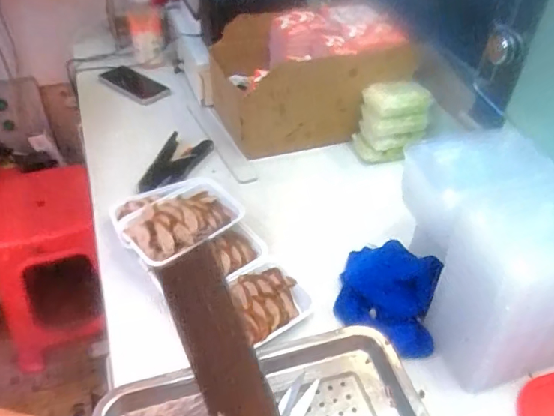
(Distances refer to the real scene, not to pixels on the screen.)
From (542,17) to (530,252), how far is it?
0.333 meters

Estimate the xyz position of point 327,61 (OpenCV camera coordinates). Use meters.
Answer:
(0.086, -0.249, 0.839)

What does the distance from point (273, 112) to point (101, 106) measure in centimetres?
44.3

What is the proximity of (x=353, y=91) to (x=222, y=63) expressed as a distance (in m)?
0.251

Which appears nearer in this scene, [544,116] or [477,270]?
[477,270]

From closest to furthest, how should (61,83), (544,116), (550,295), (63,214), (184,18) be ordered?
(550,295), (544,116), (184,18), (63,214), (61,83)

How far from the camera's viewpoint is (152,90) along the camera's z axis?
110.9cm

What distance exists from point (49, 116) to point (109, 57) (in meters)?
0.520

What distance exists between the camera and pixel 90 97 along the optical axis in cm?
110.0

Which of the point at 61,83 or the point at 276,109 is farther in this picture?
the point at 61,83

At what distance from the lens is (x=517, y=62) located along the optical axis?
68.1 cm

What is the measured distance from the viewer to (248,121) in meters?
0.870

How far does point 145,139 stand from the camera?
0.996 meters

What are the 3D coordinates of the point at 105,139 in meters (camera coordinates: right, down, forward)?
(-0.353, -0.140, 1.023)

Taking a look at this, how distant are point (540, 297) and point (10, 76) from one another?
1.470m

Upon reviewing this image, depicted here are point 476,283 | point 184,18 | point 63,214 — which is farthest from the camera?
point 63,214

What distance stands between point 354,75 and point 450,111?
18.3 cm

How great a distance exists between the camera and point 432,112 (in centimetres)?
87.4

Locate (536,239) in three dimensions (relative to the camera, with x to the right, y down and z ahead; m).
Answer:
(0.260, 0.032, 0.496)

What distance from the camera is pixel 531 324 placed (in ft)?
1.697

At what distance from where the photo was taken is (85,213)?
1.253m

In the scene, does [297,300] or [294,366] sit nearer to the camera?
[294,366]

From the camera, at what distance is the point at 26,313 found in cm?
129.7
